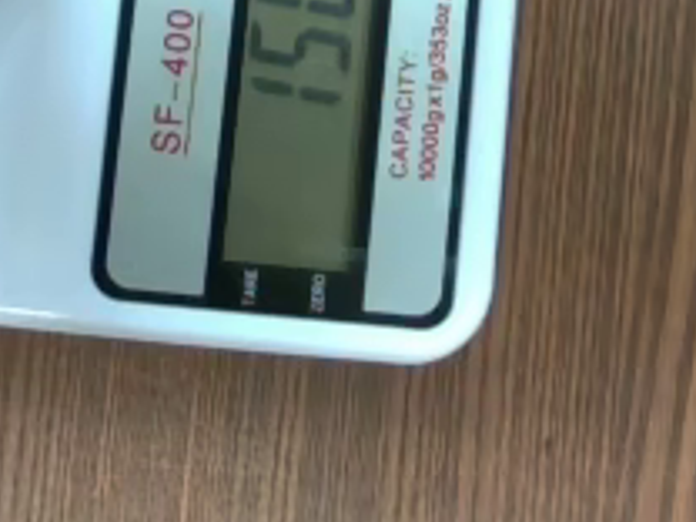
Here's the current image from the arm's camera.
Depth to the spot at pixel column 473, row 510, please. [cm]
Maybe 18.7 centimetres.
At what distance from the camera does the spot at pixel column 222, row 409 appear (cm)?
Roughly 18.5 centimetres from the viewpoint.
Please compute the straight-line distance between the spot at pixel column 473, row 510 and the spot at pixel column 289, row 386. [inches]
I get 1.5 inches.
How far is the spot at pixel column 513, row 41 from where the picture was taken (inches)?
7.3 inches or so.
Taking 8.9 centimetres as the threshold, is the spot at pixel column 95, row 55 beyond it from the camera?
Yes.
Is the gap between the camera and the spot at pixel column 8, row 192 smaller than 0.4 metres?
Yes.
